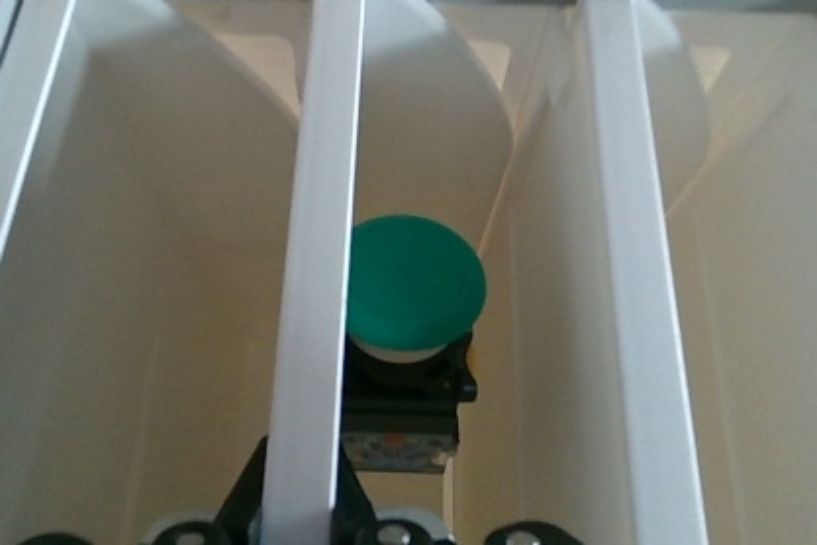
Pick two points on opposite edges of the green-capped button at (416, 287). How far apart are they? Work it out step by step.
Real size ≈ 3.4 cm
Edge pixels: (416, 216), (416, 349)
Size in the image = 349 - 216 = 133 px
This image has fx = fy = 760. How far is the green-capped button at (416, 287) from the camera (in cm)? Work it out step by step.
Depth = focal length × real size / size in the image = 760 × 3.4 / 133 = 19.4 cm
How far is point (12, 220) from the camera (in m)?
0.153
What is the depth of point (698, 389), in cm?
25.1
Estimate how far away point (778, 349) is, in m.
0.209
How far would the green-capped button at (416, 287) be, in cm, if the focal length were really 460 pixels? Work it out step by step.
Depth = focal length × real size / size in the image = 460 × 3.4 / 133 = 11.8 cm
